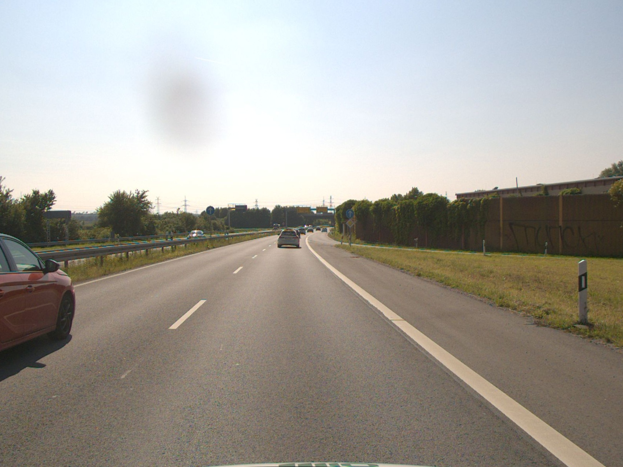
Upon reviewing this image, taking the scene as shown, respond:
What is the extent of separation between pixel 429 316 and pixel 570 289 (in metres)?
8.79

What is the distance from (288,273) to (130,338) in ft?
43.2

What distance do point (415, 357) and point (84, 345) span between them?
4190 millimetres

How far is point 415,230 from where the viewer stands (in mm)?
66995

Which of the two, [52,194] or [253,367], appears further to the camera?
[52,194]

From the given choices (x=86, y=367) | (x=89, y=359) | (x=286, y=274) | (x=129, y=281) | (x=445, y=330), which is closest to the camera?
(x=86, y=367)

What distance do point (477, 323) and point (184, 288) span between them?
798 cm

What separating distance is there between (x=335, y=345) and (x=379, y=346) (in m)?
0.58

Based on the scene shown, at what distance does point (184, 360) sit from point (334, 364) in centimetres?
174

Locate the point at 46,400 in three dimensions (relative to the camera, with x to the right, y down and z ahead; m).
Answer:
(-2.31, 1.38, 5.41)

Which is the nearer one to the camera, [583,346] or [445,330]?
[583,346]

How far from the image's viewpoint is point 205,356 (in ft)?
24.7

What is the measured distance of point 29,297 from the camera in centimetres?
717

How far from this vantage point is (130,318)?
10457 mm

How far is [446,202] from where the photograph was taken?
61582mm

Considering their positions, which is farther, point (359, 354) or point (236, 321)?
point (236, 321)

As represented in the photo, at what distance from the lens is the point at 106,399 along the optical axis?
18.5ft

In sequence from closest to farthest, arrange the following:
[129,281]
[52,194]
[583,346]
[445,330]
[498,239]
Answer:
[583,346] → [445,330] → [129,281] → [498,239] → [52,194]

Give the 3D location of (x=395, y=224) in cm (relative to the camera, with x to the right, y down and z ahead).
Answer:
(943, -97, 7142)

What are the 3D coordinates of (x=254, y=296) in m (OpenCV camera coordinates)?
(-1.28, 1.35, 14.13)

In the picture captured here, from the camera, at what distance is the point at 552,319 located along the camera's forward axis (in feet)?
35.8

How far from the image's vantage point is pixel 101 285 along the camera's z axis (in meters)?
16.3

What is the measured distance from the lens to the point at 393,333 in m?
9.42
